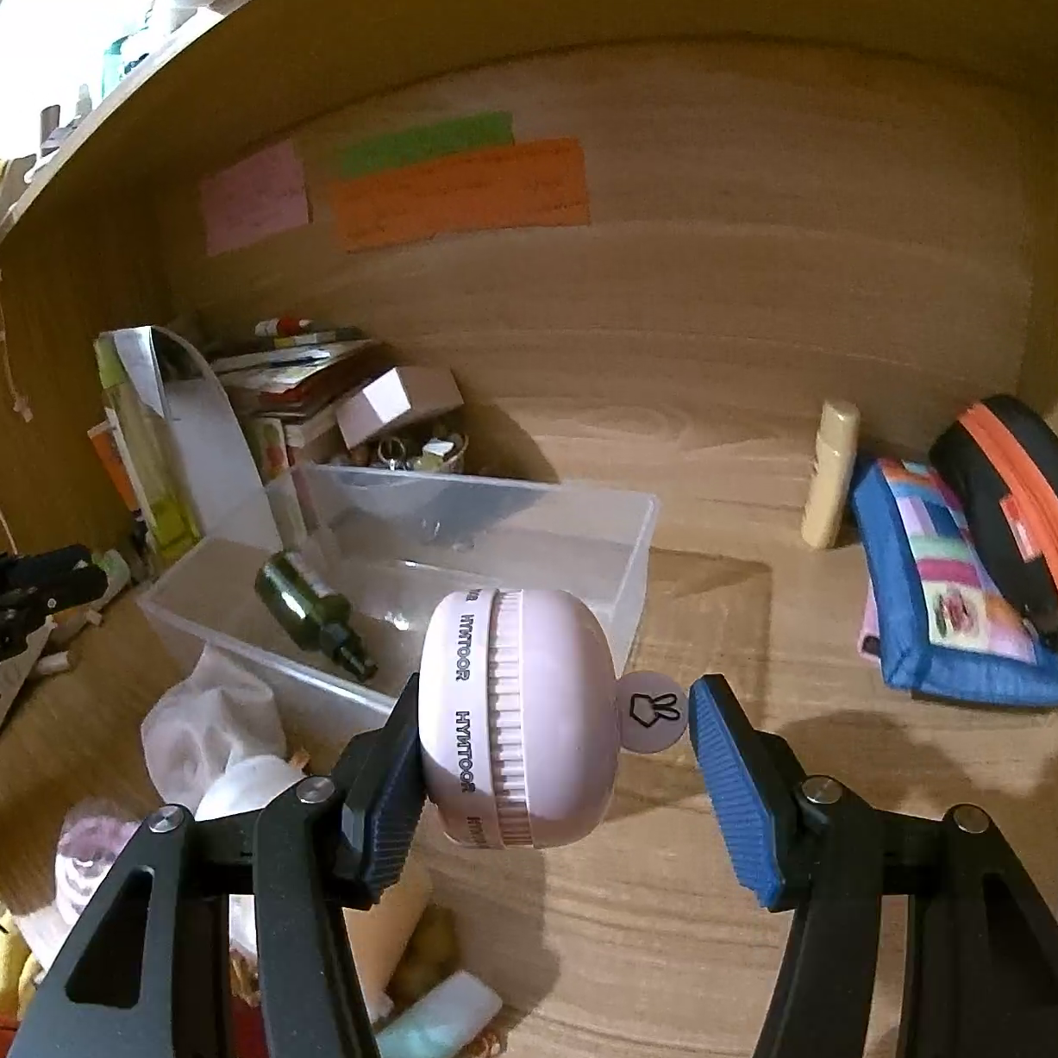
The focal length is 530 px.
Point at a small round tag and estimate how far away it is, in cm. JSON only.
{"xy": [654, 710], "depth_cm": 11.1}
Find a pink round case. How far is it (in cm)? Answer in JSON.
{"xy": [520, 716], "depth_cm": 8.8}
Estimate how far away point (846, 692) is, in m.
0.248
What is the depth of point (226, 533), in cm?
28.5
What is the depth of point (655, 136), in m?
0.257
